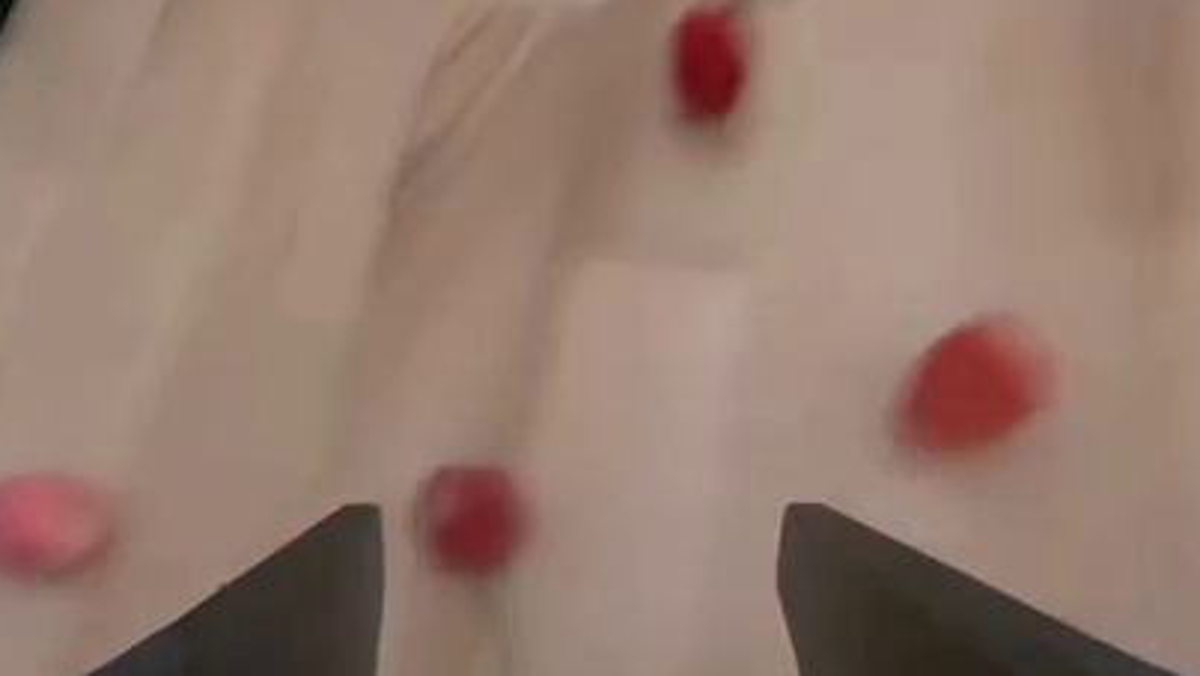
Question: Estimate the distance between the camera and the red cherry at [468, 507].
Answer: That's 8.0 inches.

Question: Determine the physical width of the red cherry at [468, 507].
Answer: Probably around 0.8 inches.

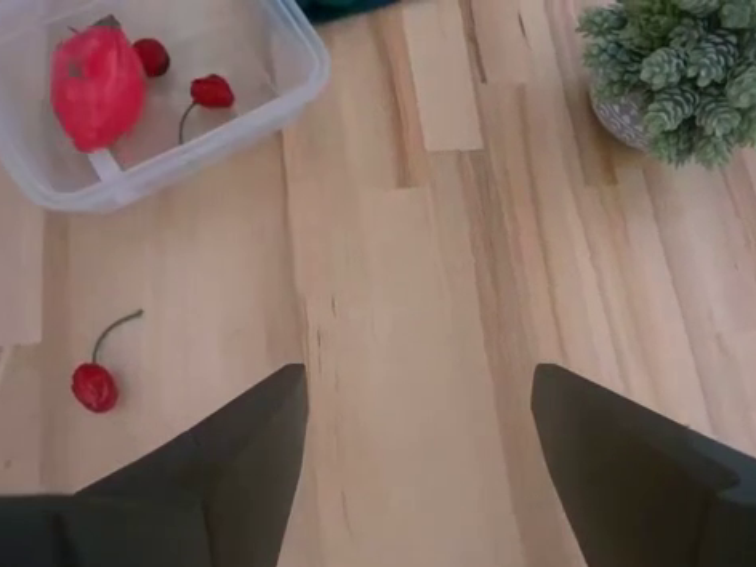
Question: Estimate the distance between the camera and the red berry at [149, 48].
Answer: That's 12.3 inches.

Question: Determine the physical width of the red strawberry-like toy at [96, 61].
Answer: Probably around 2.1 inches.

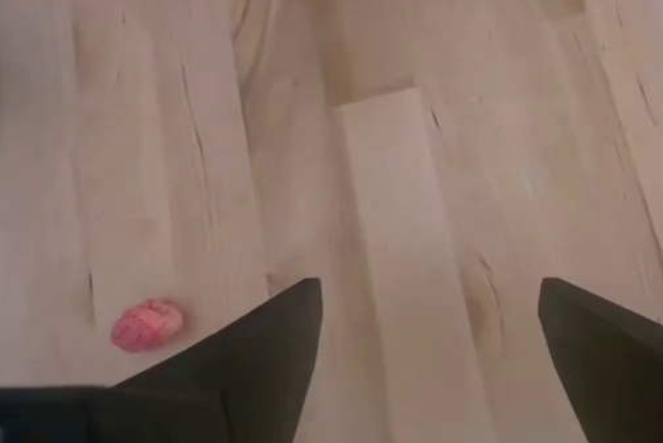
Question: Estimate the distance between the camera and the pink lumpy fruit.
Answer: That's 7.7 inches.

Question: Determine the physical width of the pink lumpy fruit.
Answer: Probably around 0.9 inches.

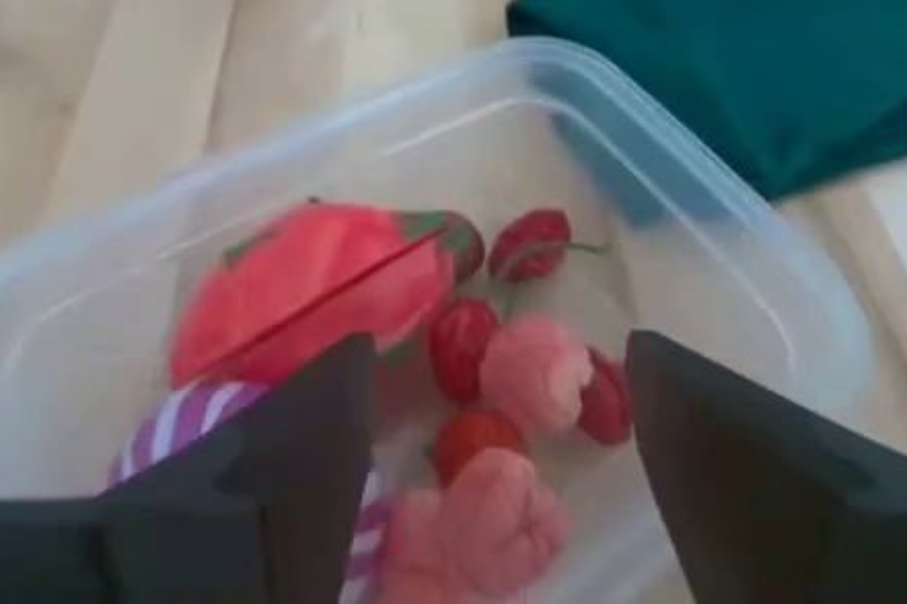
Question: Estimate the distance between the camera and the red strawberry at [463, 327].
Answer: That's 6.2 inches.

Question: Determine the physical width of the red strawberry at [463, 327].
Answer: Probably around 0.5 inches.

